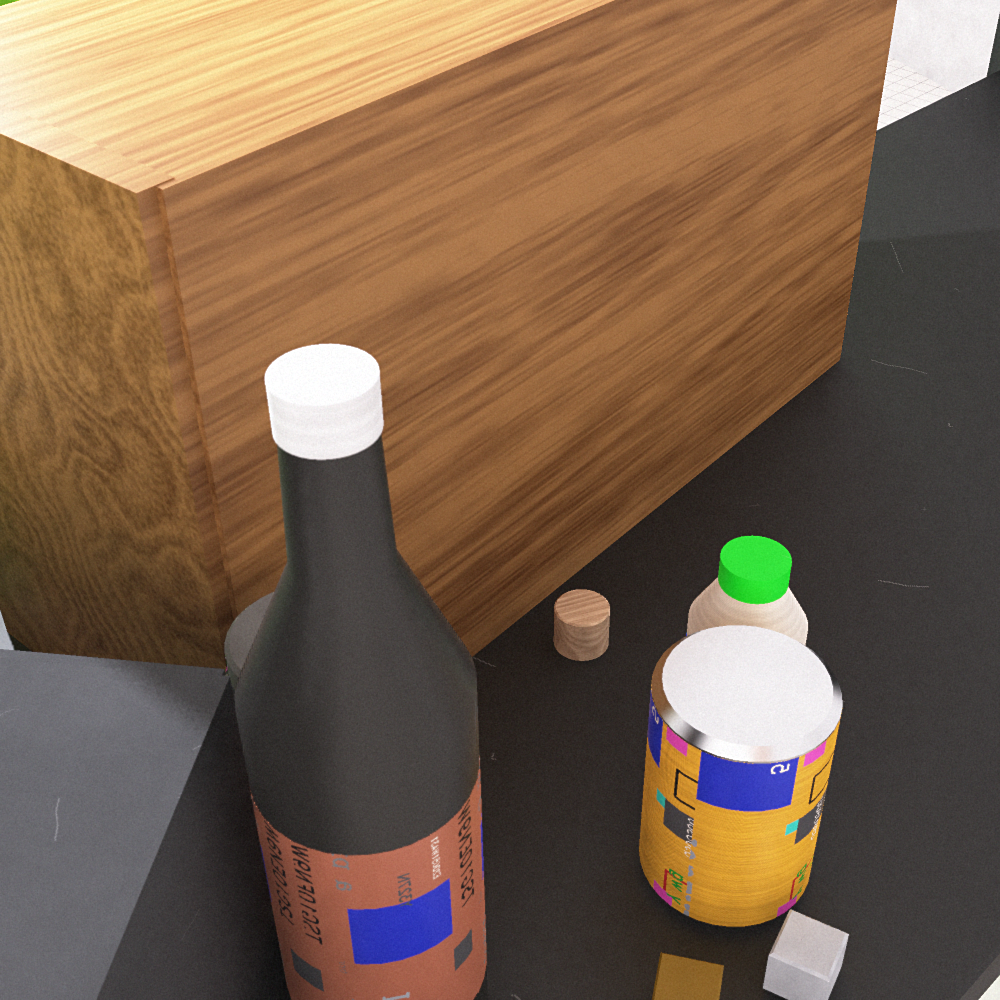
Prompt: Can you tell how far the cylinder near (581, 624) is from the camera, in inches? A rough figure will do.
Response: 27

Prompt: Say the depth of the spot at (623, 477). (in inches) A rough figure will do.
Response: 30

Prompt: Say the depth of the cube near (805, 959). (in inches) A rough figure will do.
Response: 21

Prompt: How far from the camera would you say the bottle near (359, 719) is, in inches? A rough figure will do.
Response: 16

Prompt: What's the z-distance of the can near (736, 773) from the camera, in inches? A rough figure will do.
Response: 20

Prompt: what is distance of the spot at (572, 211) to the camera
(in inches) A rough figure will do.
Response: 24

